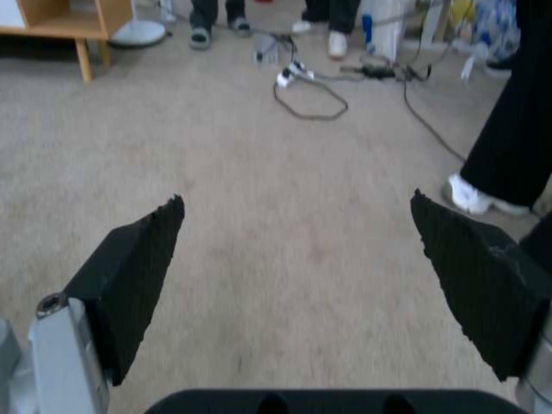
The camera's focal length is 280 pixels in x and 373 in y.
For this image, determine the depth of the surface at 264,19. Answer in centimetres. Around 206.5 centimetres.
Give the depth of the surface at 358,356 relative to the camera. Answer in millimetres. Around 520 millimetres.
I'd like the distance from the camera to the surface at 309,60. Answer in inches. Around 60.5 inches.
